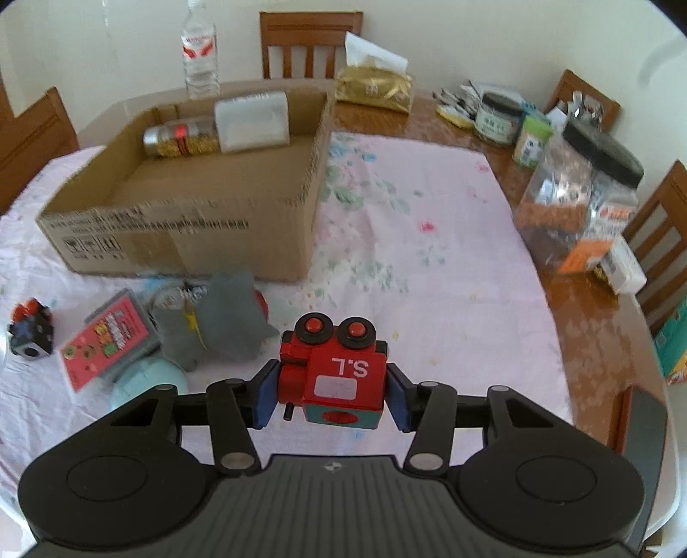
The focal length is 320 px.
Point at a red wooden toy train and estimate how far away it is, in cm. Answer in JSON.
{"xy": [335, 378], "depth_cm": 12.3}
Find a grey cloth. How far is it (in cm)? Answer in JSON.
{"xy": [218, 317], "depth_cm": 18.5}
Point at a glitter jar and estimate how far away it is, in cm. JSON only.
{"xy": [180, 137], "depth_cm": 31.6}
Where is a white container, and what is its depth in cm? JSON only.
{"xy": [253, 120], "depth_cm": 31.6}
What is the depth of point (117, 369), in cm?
18.2
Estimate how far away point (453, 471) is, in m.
0.054
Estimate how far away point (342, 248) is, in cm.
27.3
